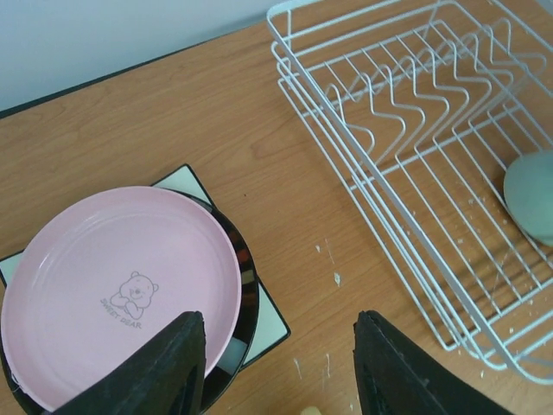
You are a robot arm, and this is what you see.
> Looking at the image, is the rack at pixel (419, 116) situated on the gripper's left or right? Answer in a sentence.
I'd say right.
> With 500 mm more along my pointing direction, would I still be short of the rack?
no
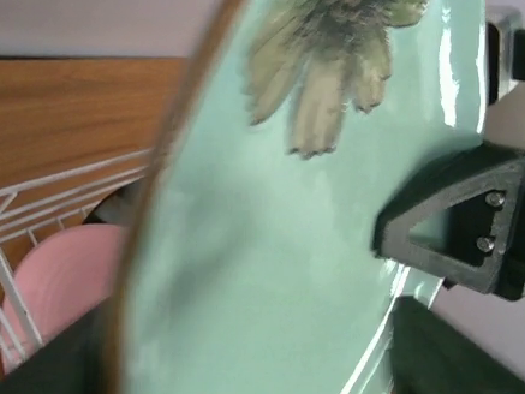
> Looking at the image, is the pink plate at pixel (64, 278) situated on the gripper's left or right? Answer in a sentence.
I'd say left.
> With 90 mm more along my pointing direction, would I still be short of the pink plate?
yes
